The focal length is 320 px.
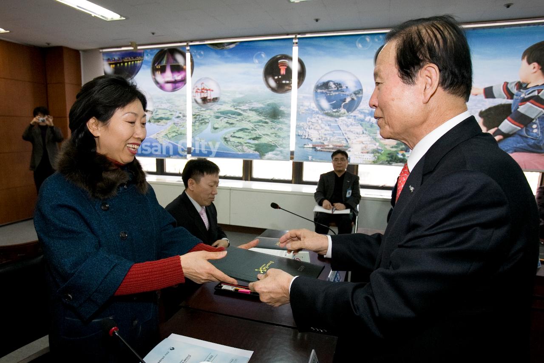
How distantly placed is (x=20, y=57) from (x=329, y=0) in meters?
5.21

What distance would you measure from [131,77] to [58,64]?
18.0 feet

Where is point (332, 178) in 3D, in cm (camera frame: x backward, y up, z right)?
(-457, 5, 86)

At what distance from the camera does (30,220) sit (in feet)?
18.8

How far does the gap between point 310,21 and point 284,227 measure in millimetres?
2968

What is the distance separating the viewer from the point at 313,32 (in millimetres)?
4770

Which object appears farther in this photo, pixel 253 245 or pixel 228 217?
pixel 228 217

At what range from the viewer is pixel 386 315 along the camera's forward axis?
807 millimetres

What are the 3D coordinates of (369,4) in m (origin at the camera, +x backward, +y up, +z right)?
(-3.71, 2.03, 1.12)

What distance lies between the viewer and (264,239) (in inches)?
99.0

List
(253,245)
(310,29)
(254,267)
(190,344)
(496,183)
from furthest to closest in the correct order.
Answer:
(310,29)
(253,245)
(254,267)
(190,344)
(496,183)

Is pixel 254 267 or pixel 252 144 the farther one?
pixel 252 144

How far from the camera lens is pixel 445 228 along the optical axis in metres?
0.75

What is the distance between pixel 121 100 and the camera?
1280 mm

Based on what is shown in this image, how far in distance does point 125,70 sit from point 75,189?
550cm

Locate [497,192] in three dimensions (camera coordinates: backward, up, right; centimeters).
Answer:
(-74, -2, 51)

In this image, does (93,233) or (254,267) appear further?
(254,267)

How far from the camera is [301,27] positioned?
454 cm

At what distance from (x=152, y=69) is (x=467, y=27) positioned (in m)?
4.90

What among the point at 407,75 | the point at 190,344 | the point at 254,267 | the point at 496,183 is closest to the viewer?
the point at 496,183

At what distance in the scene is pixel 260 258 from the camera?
146 cm

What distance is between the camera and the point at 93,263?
41.7 inches

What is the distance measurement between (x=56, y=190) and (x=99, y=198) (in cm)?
13
